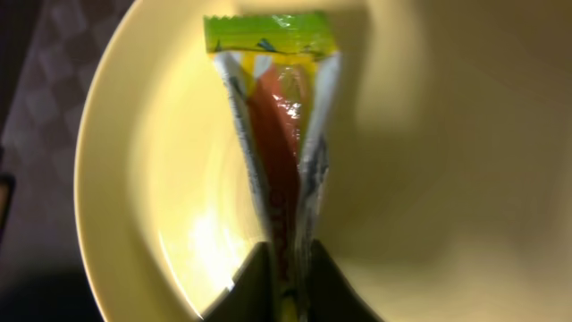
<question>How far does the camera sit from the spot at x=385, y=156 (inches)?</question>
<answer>approximately 4.1 in</answer>
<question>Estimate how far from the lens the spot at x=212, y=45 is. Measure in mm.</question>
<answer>approximately 85 mm</answer>
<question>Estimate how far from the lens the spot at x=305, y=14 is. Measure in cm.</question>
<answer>approximately 8.9 cm</answer>
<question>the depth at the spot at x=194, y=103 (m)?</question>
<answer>approximately 0.095 m</answer>
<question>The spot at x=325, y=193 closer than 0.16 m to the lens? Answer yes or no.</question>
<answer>yes</answer>
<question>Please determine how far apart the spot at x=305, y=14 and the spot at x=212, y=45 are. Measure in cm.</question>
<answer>approximately 3.0 cm</answer>
